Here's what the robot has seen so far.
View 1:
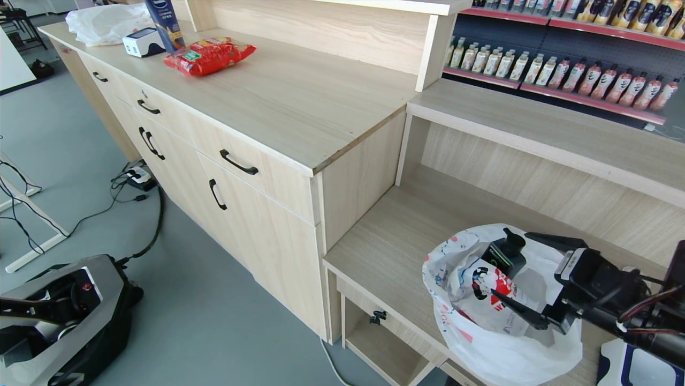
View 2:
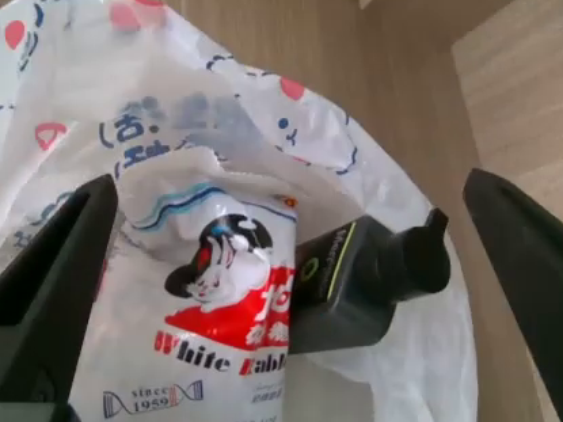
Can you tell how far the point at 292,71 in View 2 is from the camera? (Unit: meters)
0.391
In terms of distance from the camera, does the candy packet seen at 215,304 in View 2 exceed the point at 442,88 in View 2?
No.
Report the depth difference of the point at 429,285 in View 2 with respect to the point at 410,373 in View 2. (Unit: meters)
-0.082
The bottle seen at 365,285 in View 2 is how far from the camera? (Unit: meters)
0.221
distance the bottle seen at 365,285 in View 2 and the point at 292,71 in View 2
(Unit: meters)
0.235
